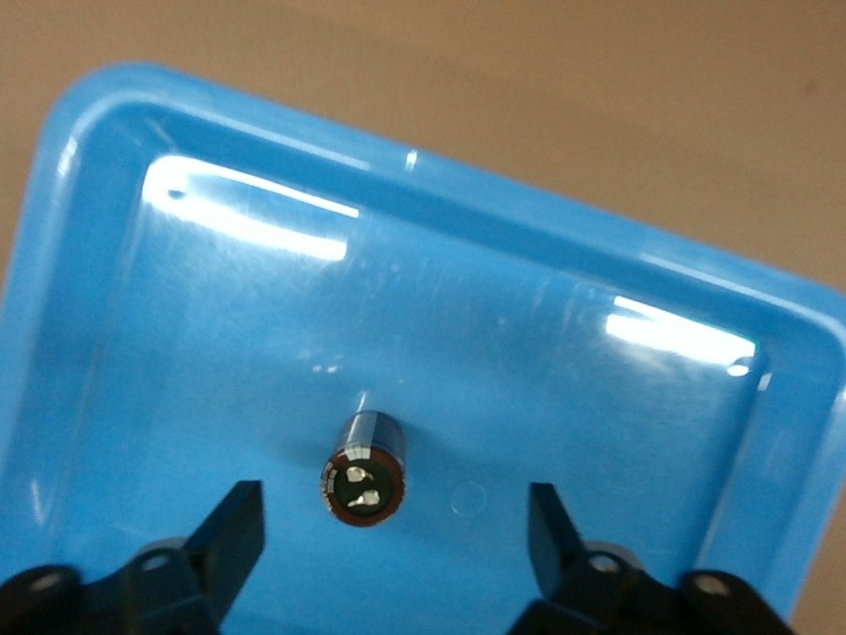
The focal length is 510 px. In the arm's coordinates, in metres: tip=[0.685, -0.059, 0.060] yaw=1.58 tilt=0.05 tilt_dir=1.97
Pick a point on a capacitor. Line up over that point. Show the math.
Capacitor: pixel (362, 482)
Where the gripper would land: (395, 494)
Offset right in the picture ≈ -0.012 m
Offset up in the picture ≈ 0.005 m
Picture right, in the arm's axes = (cos(yaw), sin(yaw)) = (cos(1.58), sin(1.58)) = (-0.009, 1.000)
Picture up, in the arm's axes = (-sin(yaw), cos(yaw)) = (-1.000, -0.009)
Move = offset right * picture right + offset up * picture up = -0.012 * (-0.009, 1.000) + 0.005 * (-1.000, -0.009) = (-0.005, -0.012) m
Target = tip + move = (0.685, -0.059) + (-0.005, -0.012) = (0.680, -0.071) m
Distance to move = sqrt((-0.005)^2 + (-0.012)^2) = 0.013 m
Lined up to begin with (within 0.02 m)? 0.013 < 0.02, so yes
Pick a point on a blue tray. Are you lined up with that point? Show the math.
Blue tray: pixel (242, 271)
Where the gripper would land: (395, 494)
Offset right in the picture ≈ -0.064 m
Offset up in the picture ≈ 0.082 m
Picture right, in the arm's axes = (cos(yaw), sin(yaw)) = (cos(1.58), sin(1.58)) = (-0.009, 1.000)
Picture up, in the arm's axes = (-sin(yaw), cos(yaw)) = (-1.000, -0.009)
Move = offset right * picture right + offset up * picture up = -0.064 * (-0.009, 1.000) + 0.082 * (-1.000, -0.009) = (-0.081, -0.065) m
Target = tip + move = (0.685, -0.059) + (-0.081, -0.065) = (0.604, -0.124) m
Distance to move = sqrt((-0.081)^2 + (-0.065)^2) = 0.104 m
Lined up (within 0.02 m)? 0.104 >= 0.02, so no
